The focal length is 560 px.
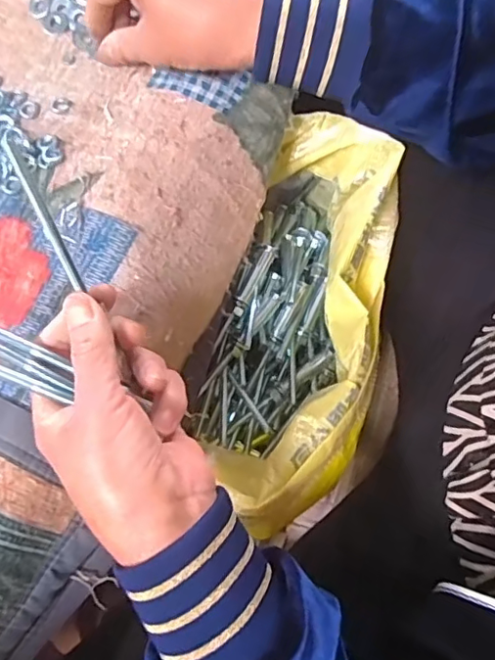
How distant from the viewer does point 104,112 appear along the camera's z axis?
15.14 inches

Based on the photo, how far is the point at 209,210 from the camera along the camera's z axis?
37.3 centimetres

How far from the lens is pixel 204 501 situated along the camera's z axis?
0.255 m

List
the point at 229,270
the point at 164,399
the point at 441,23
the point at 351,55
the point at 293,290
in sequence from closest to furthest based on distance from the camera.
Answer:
the point at 164,399, the point at 441,23, the point at 351,55, the point at 229,270, the point at 293,290

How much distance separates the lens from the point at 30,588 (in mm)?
313

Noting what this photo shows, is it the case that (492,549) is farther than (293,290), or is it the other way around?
(293,290)

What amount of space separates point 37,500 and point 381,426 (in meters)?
0.317

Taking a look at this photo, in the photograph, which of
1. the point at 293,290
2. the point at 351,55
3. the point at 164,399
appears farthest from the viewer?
the point at 293,290

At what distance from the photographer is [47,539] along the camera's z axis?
309 mm

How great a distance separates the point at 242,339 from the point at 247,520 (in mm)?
153

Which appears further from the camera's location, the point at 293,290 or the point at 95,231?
the point at 293,290

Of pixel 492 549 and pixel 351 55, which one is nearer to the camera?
pixel 492 549

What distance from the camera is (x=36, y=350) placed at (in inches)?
10.67

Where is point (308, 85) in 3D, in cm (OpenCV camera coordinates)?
(3.8, -15.5, 36.4)

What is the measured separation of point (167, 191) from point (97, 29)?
13.4 centimetres

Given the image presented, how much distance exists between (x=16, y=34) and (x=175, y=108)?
0.146m

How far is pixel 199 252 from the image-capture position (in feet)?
1.204

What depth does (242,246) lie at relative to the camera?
40.3 cm

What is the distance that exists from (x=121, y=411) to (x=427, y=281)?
0.315 metres

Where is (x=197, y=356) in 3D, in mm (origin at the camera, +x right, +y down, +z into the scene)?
(-36, 19, 396)

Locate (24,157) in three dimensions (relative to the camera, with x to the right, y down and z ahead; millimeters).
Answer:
(-146, -113, 364)

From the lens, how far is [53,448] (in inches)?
10.06

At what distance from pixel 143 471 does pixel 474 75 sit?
0.904ft
